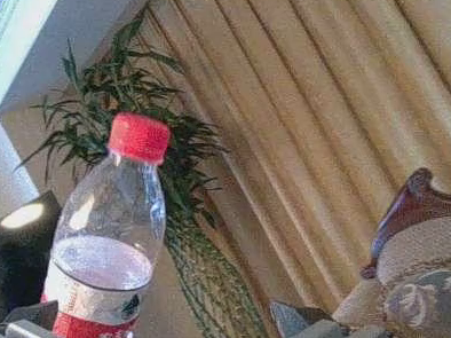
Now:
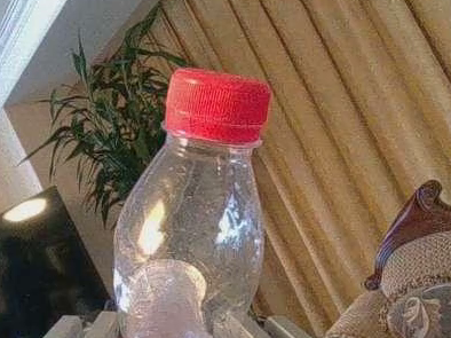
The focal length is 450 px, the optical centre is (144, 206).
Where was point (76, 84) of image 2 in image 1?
[67, 88]
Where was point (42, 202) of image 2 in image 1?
[39, 207]
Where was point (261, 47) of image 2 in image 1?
[249, 44]
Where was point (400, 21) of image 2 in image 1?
[384, 12]
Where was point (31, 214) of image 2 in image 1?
[29, 220]
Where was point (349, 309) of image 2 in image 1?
[348, 299]
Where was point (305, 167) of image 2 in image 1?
[298, 161]
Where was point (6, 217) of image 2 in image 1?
[3, 223]
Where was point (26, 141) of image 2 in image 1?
[21, 147]
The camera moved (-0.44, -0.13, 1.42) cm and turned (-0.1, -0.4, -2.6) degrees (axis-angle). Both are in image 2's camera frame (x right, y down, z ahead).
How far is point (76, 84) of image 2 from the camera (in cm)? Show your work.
Match in image 1: (67, 88)
Lens distortion: small
Corrected for the turn = (67, 88) rotated by (0.1, 0.4, 2.6) degrees = (76, 84)
Shift in x = 76 - 76 = 0 px, too small to triangulate
Estimated depth: about 295.2 cm
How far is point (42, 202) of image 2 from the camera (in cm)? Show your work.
Match in image 1: (39, 207)
Lens distortion: small
Corrected for the turn = (39, 207) rotated by (0.1, 0.4, 2.6) degrees = (42, 202)
Shift in x = 42 - 42 = 0 px, too small to triangulate
Estimated depth: about 249.4 cm
